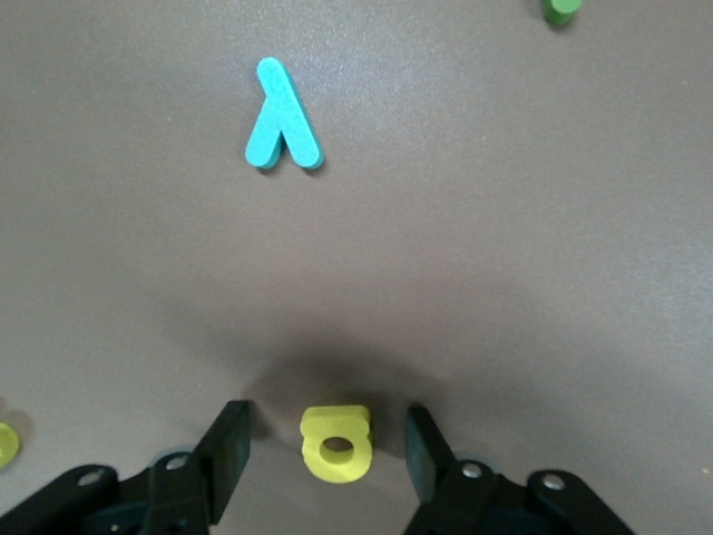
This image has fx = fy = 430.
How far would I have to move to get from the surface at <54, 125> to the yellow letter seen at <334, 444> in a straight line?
About 14.7 cm
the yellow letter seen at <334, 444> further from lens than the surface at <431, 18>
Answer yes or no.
Yes
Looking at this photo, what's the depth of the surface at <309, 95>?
About 13.8 cm
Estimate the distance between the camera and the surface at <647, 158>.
About 13.3 cm
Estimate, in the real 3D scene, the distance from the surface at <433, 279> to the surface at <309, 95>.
About 7.2 cm
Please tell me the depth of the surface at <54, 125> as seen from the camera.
About 14.6 cm
